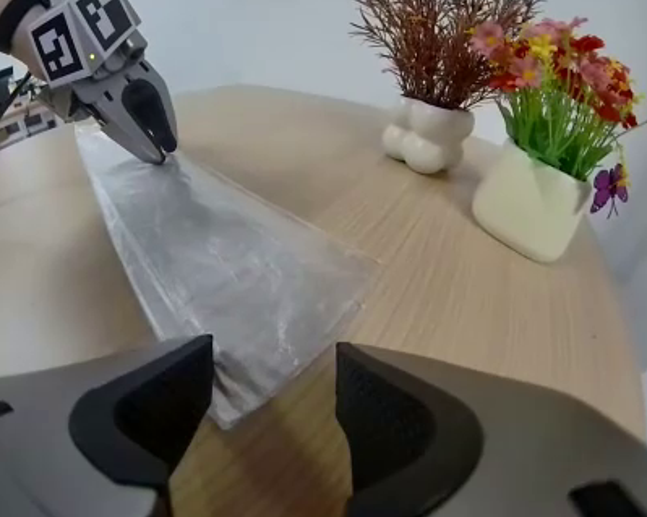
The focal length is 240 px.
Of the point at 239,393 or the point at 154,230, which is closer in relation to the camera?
the point at 239,393

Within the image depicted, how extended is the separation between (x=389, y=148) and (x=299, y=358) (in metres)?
0.286

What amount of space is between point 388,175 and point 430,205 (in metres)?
0.063

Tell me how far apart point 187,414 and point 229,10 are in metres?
1.087

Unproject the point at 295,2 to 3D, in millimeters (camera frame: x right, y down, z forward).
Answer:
(-41, -730, 474)

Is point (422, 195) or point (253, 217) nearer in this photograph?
point (253, 217)

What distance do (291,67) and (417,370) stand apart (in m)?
0.836

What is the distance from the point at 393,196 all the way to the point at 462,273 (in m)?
0.102

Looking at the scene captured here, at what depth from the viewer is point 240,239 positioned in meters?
0.171

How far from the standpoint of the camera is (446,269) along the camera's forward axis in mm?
178

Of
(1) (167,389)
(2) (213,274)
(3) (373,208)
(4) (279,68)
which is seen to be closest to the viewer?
(1) (167,389)

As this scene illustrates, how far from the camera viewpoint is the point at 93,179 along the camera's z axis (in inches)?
7.73

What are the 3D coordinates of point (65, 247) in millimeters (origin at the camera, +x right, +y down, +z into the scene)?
(-202, 0, 129)

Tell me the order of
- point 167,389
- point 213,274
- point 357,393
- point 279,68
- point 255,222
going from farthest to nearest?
point 279,68
point 255,222
point 213,274
point 357,393
point 167,389

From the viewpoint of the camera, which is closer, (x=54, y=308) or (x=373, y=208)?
(x=54, y=308)

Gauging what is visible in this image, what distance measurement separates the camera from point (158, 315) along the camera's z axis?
0.118m

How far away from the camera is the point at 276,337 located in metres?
0.124

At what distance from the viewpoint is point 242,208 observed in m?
0.197

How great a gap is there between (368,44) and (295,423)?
2.409 feet

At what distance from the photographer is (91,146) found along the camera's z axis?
25.6cm

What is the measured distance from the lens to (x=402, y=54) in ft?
0.743

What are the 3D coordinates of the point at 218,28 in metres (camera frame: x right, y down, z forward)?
(-0.368, -0.880, 0.624)

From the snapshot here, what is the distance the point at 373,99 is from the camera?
0.574 meters
